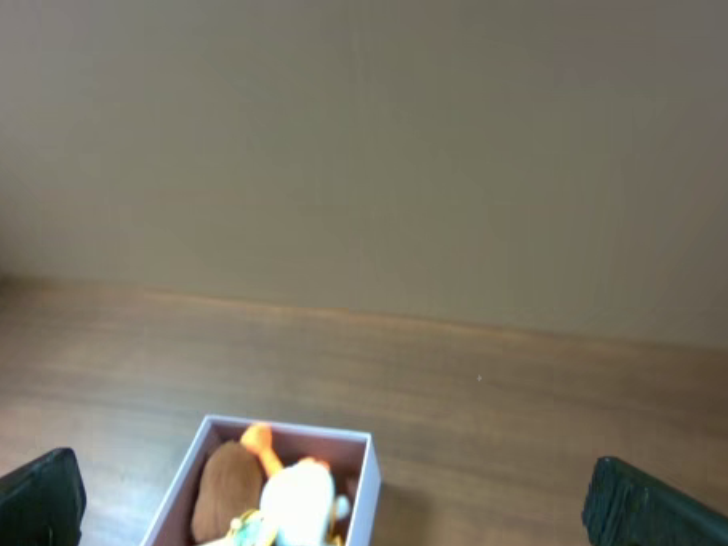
| the brown plush toy grip opening (cm) | 5.9 |
| the brown plush toy depth estimate (cm) | 51.3 |
